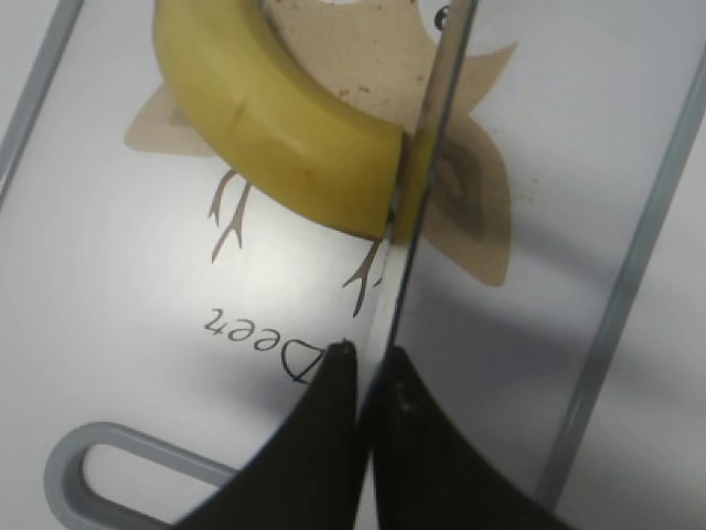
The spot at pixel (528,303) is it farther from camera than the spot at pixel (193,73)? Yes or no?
yes
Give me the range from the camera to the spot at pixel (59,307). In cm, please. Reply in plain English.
I'd say 17.5 centimeters.
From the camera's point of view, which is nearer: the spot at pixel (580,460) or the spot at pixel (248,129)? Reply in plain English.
The spot at pixel (248,129).
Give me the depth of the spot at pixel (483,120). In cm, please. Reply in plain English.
Its depth is about 17.4 centimeters.
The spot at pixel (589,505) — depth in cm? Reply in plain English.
18.6 centimeters or so.
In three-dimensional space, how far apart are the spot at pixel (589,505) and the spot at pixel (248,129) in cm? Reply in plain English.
~16.6 centimeters
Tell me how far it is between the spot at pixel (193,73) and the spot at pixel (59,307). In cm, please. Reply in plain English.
The distance is about 8.7 centimeters.
